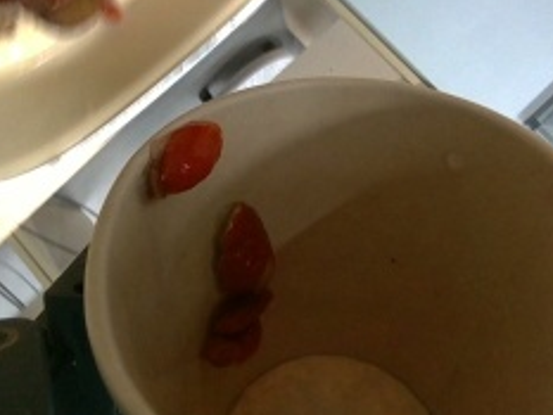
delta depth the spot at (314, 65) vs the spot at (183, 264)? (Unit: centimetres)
The spot at (314, 65) is farther by 137.5 centimetres.
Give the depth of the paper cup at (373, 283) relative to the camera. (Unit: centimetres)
It's roughly 13.8 centimetres from the lens.
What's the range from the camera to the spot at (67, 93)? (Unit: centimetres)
Maybe 14.5 centimetres.
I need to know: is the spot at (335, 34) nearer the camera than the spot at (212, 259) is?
no
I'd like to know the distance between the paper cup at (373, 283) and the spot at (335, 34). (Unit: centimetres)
Estimated: 143.8 centimetres.
